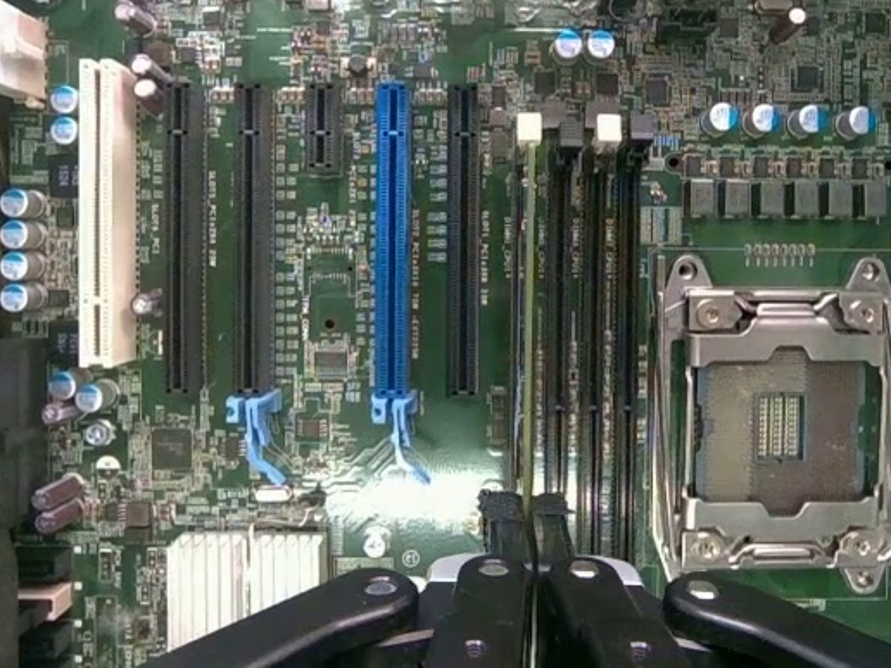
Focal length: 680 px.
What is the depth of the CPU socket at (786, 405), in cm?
20.5
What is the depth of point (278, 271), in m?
0.20
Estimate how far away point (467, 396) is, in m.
0.20
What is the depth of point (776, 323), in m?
0.20
